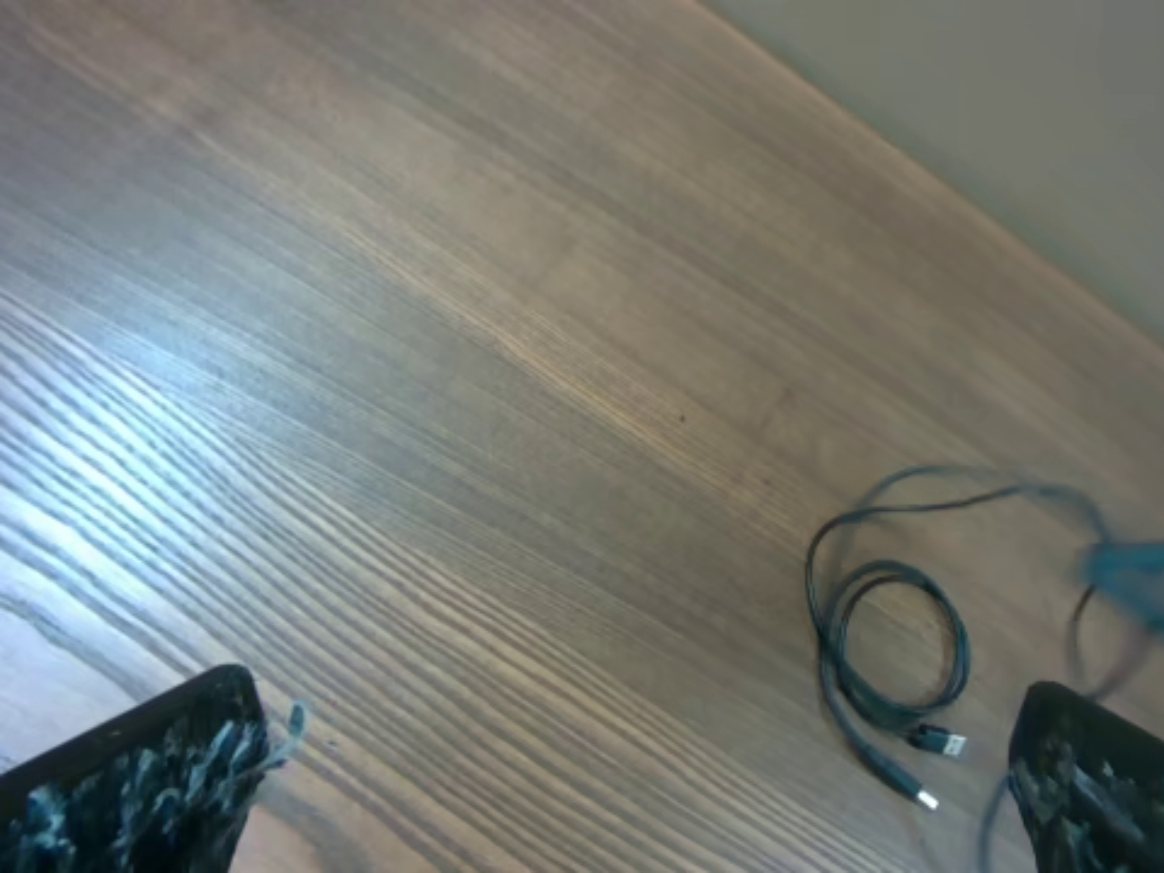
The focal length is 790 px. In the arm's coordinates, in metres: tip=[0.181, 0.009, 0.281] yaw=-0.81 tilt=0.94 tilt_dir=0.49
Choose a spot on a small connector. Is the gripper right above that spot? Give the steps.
Small connector: at (929, 738)
Going straight down, the gripper lands at: (406, 778)
Error right in the picture ≈ 0.287 m
Error up in the picture ≈ 0.026 m
Picture right, in the arm's axes = (cos(yaw), sin(yaw)) = (cos(-0.81), sin(-0.81)) = (0.689, -0.724)
Picture up, in the arm's axes = (-sin(yaw), cos(yaw)) = (0.724, 0.689)
Move = error right * picture right + error up * picture up = 0.287 * (0.689, -0.724) + 0.026 * (0.724, 0.689) = (0.217, -0.190) m
Target = tip + move = (0.181, 0.009) + (0.217, -0.190) = (0.398, -0.181) m
Length of the move = sqrt(0.217^2 + (-0.190)^2) = 0.288 m
Lined up (within 0.02 m)? 0.288 >= 0.02, so no
